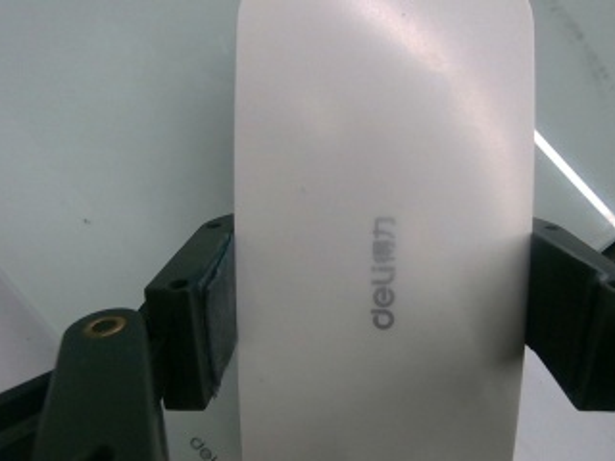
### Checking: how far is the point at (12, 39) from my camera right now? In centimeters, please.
~14.0 centimetres

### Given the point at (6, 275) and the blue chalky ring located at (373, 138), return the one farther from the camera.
can't see any blue chalky ring

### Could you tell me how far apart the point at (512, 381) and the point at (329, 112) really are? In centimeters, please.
~6.8 centimetres

